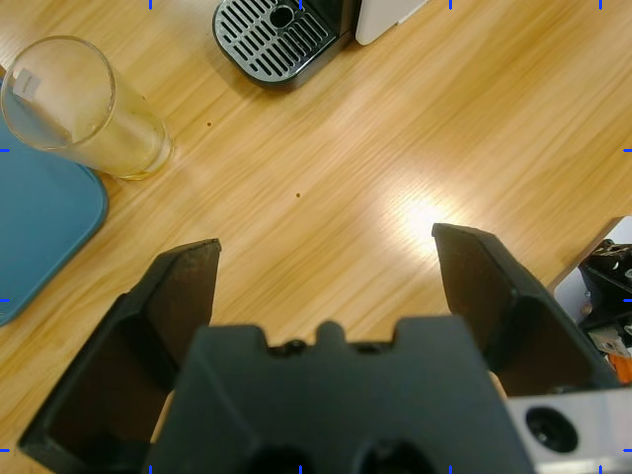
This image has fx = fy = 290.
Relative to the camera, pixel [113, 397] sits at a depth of 6.7 centimeters.
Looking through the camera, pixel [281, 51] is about 23.5 centimeters away.
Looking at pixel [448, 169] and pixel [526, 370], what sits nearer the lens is pixel [526, 370].
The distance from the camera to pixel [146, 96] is 25.3 centimeters.
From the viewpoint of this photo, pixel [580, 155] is 26.9 centimeters away.
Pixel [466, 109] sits 26.4 centimeters from the camera.
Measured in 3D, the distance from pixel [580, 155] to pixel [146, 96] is 39.5 centimeters.
